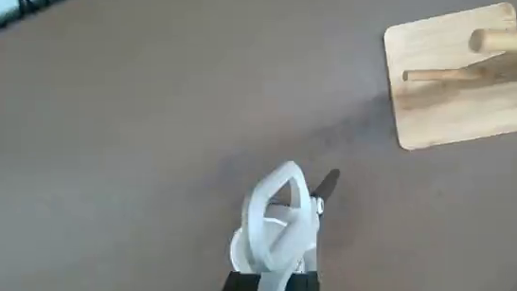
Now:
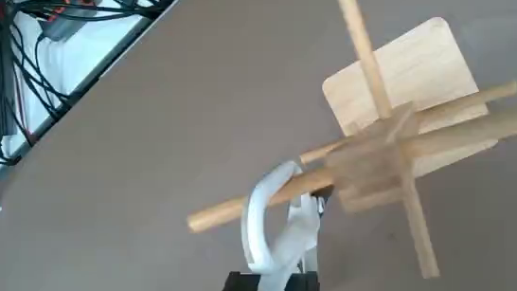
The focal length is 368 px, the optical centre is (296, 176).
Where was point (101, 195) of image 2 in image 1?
[75, 115]
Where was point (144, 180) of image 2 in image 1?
[140, 106]
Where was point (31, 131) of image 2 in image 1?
out of view
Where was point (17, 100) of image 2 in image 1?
out of view
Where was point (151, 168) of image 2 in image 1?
[154, 94]
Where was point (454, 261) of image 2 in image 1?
[460, 232]
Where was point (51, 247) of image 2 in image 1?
out of view
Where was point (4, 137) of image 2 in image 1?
out of view
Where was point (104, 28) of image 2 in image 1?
out of view
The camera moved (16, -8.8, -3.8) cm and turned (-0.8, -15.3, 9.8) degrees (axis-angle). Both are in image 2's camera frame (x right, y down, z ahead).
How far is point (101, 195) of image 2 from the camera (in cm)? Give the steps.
Match in image 1: (75, 115)
Lens distortion: small
Without the rotation = (75, 115) rotated by (0.8, 15.3, -9.8) degrees = (186, 143)
Parallax in x = 186 - 101 = 85 px
Pixels from centre = 186 - 296 = -110 px
Depth = (focal length * move right - pixels from centre * move ahead) / parallax = (368 * 16 - (-110) * (-3.8)) / 85 = (5888 - 418) / 85 = 5470 / 85 = 64.4 cm
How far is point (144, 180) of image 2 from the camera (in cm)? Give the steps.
Match in image 1: (140, 106)
Lens distortion: small
Without the rotation = (140, 106) rotated by (0.8, 15.3, -9.8) degrees = (237, 124)
Parallax in x = 237 - 144 = 93 px
Pixels from centre = 237 - 296 = -59 px
Depth = (focal length * move right - pixels from centre * move ahead) / parallax = (368 * 16 - (-59) * (-3.8)) / 93 = (5888 - 224.2) / 93 = 5663.8 / 93 = 60.9 cm
